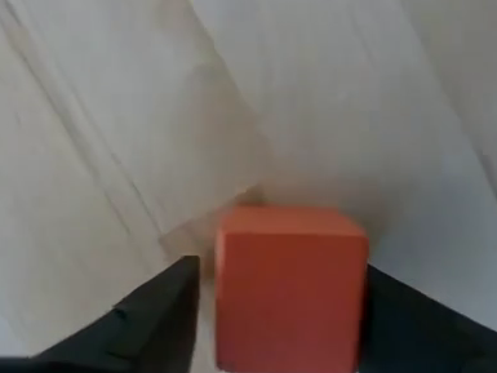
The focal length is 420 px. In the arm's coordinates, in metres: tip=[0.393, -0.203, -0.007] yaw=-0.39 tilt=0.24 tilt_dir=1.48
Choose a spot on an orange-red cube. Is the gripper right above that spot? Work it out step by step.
Orange-red cube: pixel (288, 306)
Spot straight below the gripper: (276, 277)
Gap right in the image: about 0.002 m
Gap up in the image: about 0.002 m
Image right, in the arm's axes = (cos(yaw), sin(yaw)) = (cos(-0.39), sin(-0.39)) = (0.925, -0.380)
Image up, in the arm's axes = (-sin(yaw), cos(yaw)) = (0.380, 0.925)
Move = gap right * image right + gap up * image up = 0.002 * (0.925, -0.380) + 0.002 * (0.380, 0.925) = (0.003, 0.001) m
Target = tip + move = (0.393, -0.203) + (0.003, 0.001) = (0.396, -0.202) m
Length of the move = sqrt(0.003^2 + 0.001^2) = 0.003 m
Lined up (within 0.02 m)? 0.003 < 0.02, so yes
